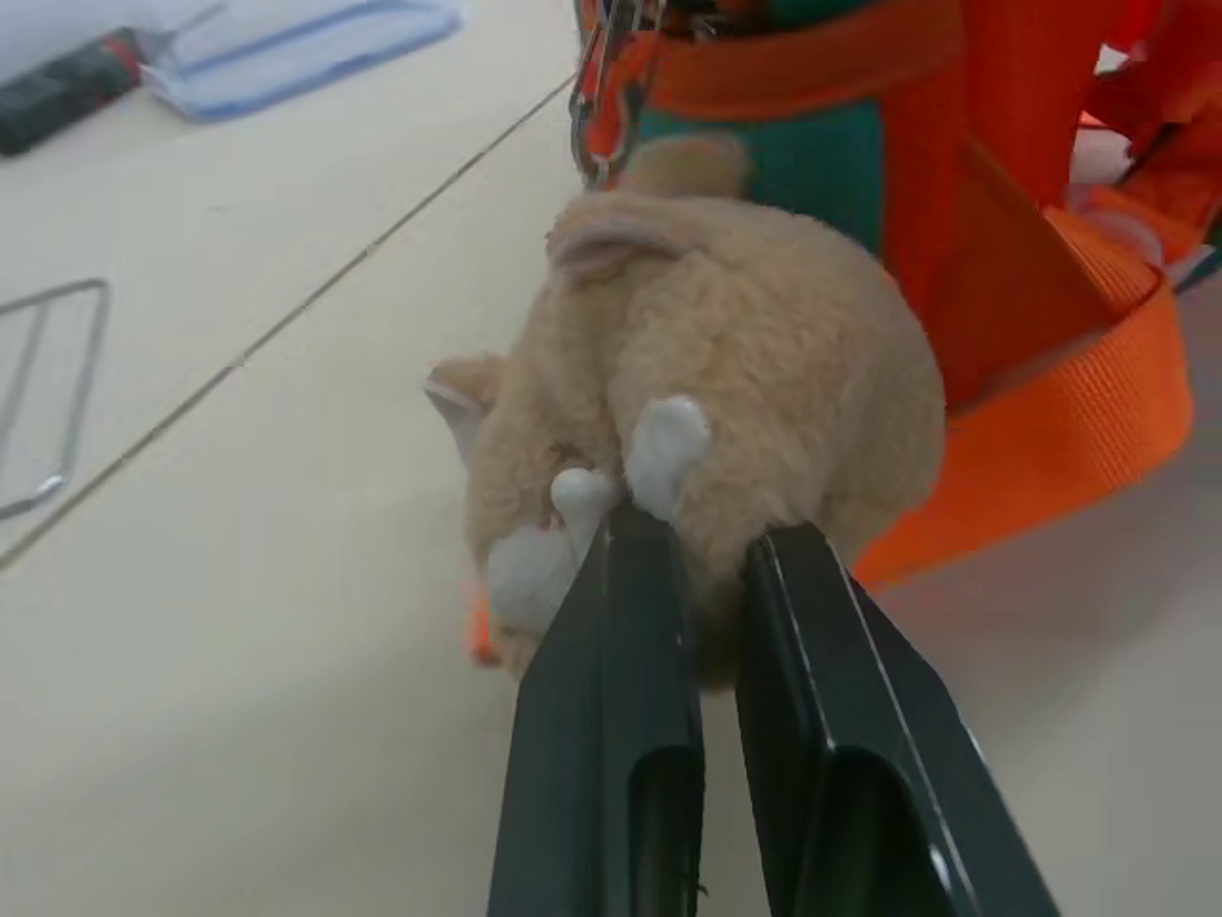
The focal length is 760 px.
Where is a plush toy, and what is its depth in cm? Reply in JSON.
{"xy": [718, 363], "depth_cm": 8.8}
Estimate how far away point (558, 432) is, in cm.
10.4
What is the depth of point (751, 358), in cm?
8.8
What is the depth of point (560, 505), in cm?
9.9
